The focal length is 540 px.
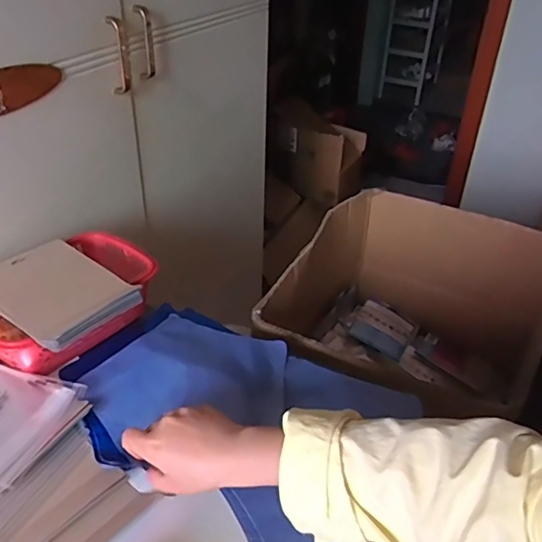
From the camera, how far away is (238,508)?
1.683 feet

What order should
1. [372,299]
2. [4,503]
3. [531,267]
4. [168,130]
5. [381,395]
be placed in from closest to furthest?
[4,503] < [381,395] < [531,267] < [372,299] < [168,130]

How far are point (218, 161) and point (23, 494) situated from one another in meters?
1.13

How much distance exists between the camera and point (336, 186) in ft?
6.50

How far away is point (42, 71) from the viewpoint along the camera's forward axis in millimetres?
647

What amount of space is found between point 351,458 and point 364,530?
0.06 m

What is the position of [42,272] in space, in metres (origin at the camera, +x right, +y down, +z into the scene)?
(-0.278, 0.002, 0.662)

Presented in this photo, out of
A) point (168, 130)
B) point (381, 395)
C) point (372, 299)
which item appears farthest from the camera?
point (168, 130)

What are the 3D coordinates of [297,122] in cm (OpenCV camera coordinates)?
(9.9, -54.5, 194.8)

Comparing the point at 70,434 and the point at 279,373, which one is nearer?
the point at 70,434

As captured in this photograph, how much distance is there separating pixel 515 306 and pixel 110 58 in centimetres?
100.4

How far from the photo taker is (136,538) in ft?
1.60

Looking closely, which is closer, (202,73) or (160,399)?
(160,399)

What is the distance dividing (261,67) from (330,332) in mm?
662

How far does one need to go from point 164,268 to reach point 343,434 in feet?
4.29

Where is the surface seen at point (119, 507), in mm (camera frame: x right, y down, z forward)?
(-141, 221, 510)

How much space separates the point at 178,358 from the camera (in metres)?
0.66

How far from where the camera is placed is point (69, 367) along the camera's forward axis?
26.06 inches

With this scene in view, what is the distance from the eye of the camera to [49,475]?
535 millimetres

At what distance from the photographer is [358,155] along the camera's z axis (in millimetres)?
2106

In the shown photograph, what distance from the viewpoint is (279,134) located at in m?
1.96

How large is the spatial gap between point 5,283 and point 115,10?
1.352 ft

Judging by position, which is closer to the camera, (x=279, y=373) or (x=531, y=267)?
(x=279, y=373)
